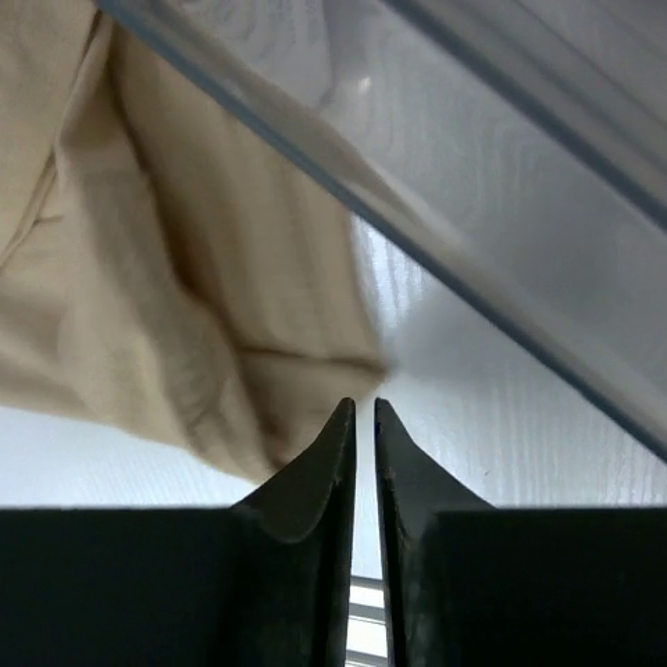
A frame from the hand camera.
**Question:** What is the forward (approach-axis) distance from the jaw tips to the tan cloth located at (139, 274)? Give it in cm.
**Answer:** About 3.4 centimeters

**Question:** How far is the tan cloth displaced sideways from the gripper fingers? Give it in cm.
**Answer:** Left 6.4 centimeters

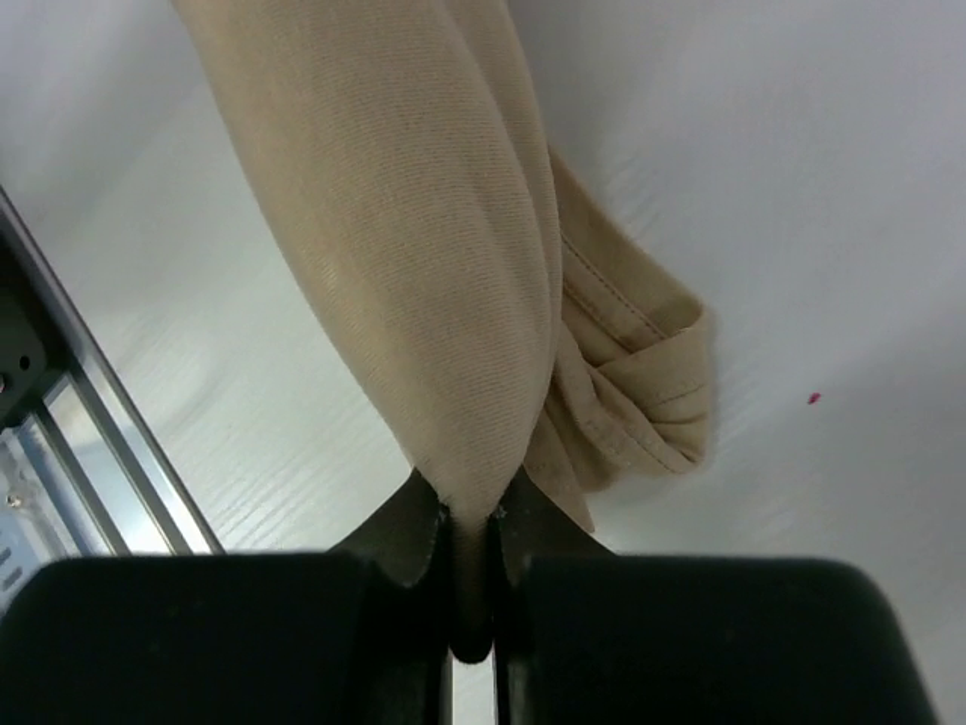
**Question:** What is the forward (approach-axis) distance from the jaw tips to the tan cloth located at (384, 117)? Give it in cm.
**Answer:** About 1.8 centimeters

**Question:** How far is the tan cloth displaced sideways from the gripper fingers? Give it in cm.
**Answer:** Left 1.5 centimeters

